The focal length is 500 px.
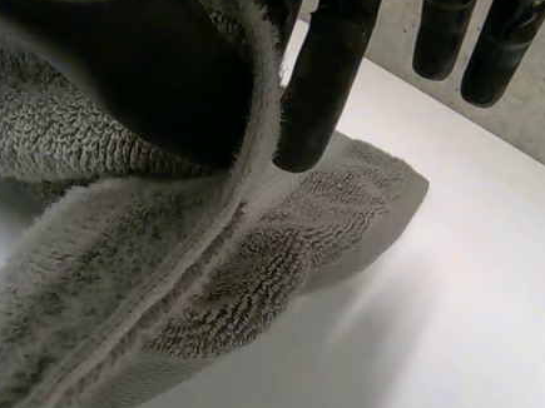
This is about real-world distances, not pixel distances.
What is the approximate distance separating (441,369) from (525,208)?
26.8 cm

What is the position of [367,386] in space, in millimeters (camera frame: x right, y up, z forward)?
(51, -97, 261)

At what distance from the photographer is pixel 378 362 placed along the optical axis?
0.275 m

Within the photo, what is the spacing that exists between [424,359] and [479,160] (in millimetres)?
314

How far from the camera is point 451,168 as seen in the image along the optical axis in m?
0.496

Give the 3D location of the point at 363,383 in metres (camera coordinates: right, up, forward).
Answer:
(0.049, -0.096, 0.261)

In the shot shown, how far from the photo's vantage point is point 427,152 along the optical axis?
505 millimetres

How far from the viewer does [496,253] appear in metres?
0.401

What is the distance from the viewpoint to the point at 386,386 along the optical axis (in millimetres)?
265

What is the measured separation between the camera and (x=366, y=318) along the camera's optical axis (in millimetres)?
296

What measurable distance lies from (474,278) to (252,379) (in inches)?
8.09

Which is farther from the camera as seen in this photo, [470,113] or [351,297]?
[470,113]

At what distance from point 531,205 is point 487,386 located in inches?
10.51

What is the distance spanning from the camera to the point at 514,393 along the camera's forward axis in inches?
11.43

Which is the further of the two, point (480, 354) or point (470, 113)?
point (470, 113)

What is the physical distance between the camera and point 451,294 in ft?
1.115

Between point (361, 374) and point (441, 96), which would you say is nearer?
point (361, 374)

